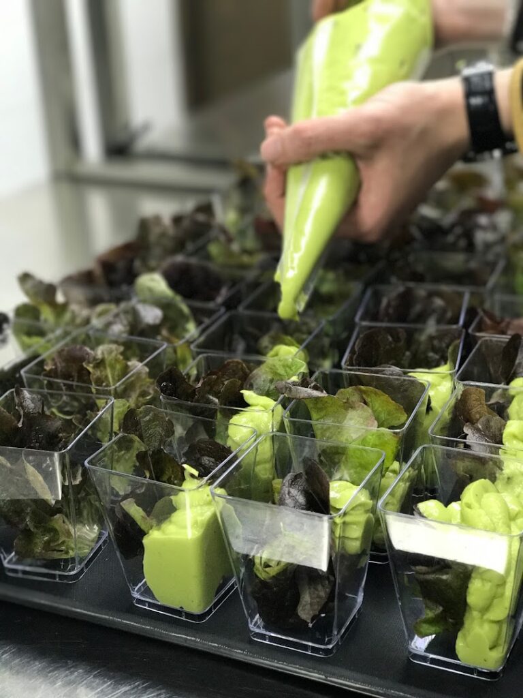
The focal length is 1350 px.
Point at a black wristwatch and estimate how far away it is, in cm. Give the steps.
Pixel: (483, 113)
Endpoints: (474, 63), (490, 154)
Size in the image = √((490 - 474)² + (154 - 63)²) = 92 px
True size ≈ 4.7 cm
Distance = focal length × true size / size in the image = 1350 × 4.7 / 92 = 69.0 cm
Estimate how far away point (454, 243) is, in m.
0.804
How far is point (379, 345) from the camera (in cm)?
60.9
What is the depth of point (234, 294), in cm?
72.3
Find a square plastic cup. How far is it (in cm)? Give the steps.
Pixel: (299, 542)
Endpoints: (297, 437), (301, 651)
Size in the image = √((301 - 297)² + (651 - 437)²) = 214 px
True size ≈ 8.1 cm
Distance = focal length × true size / size in the image = 1350 × 8.1 / 214 = 51.1 cm
